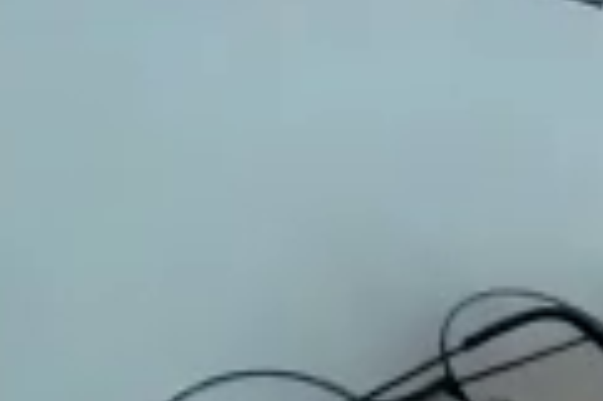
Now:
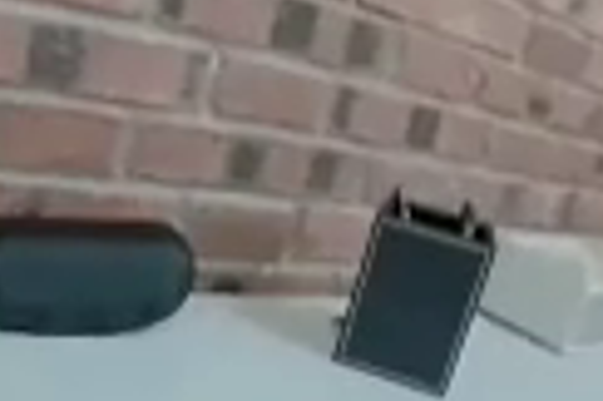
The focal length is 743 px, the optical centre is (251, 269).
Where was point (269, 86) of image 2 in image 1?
out of view
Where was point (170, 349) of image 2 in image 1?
out of view
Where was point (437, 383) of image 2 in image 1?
out of view
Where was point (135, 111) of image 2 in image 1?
out of view
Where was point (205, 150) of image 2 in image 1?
out of view
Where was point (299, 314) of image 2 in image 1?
out of view
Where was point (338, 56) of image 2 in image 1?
out of view
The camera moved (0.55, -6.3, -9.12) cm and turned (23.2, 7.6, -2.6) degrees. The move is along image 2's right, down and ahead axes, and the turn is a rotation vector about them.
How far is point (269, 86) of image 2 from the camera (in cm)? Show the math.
In image 1: out of view, so can't triangulate
Depth by eye ≈ 59.7 cm
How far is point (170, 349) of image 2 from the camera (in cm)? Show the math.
In image 1: out of view, so can't triangulate
Depth by eye ≈ 50.0 cm
